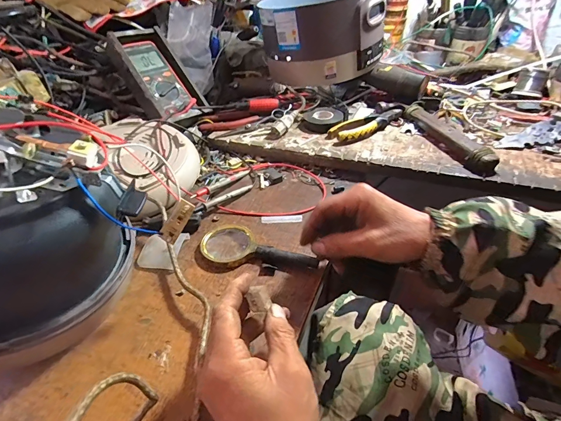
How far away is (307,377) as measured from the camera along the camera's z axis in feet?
0.764

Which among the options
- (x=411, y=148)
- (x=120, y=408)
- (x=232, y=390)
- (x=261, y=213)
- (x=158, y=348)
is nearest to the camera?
(x=232, y=390)

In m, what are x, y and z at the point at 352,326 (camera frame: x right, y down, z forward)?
(0.100, 0.163, 0.464)

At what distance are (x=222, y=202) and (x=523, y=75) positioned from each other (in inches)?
25.21

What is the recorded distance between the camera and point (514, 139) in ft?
1.780

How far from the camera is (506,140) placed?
21.40 inches

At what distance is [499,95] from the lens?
69.2cm

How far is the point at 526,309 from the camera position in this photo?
31.9cm

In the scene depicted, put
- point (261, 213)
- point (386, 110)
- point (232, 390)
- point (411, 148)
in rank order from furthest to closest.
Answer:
point (386, 110) > point (411, 148) > point (261, 213) > point (232, 390)

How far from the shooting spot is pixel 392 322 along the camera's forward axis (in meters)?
0.459

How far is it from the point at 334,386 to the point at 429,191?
31.7 centimetres

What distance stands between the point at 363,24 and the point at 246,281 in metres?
0.525

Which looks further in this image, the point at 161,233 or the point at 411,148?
the point at 411,148

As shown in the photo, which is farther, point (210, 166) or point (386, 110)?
point (386, 110)

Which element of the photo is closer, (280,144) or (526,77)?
(280,144)

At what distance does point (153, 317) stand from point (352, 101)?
57.2 cm

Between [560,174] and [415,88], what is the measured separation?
0.934 ft

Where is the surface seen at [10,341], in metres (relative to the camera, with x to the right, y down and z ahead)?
(-0.221, 0.107, 0.263)

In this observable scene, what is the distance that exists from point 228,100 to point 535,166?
596 millimetres

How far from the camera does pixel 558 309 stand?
0.308 metres

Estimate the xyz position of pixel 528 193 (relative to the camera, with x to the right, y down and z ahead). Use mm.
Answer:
(344, -24, 463)

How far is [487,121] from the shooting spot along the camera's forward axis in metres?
0.607

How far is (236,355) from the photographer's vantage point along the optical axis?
22.9cm
